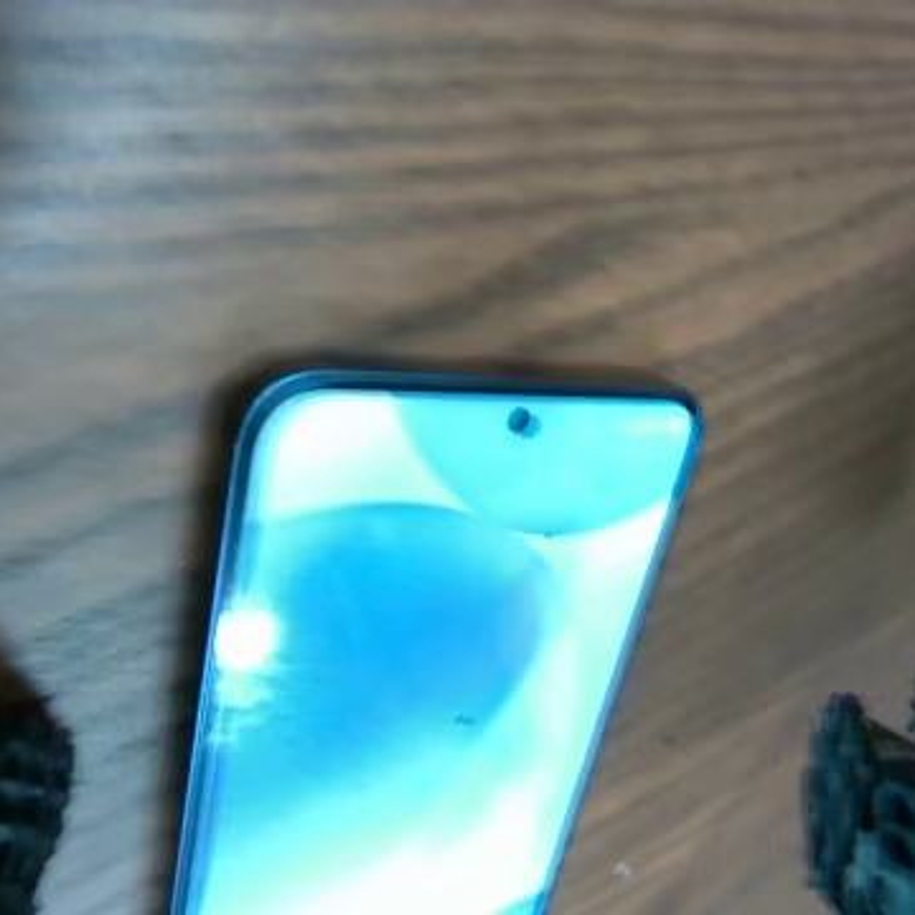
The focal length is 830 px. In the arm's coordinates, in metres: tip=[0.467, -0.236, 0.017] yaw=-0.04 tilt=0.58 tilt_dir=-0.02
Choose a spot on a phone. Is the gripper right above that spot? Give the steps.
Phone: pixel (456, 499)
Where the gripper would land: (357, 658)
Offset right in the picture ≈ 0.015 m
Offset up in the picture ≈ 0.021 m
Picture right, in the arm's axes = (cos(yaw), sin(yaw)) = (cos(-0.04), sin(-0.04)) = (0.999, -0.040)
Picture up, in the arm's axes = (-sin(yaw), cos(yaw)) = (0.040, 0.999)
Move = offset right * picture right + offset up * picture up = 0.015 * (0.999, -0.040) + 0.021 * (0.040, 0.999) = (0.016, 0.020) m
Target = tip + move = (0.467, -0.236) + (0.016, 0.020) = (0.483, -0.216) m
Length of the move = sqrt(0.016^2 + 0.020^2) = 0.026 m
Lined up (within 0.02 m)? 0.026 >= 0.02, so no
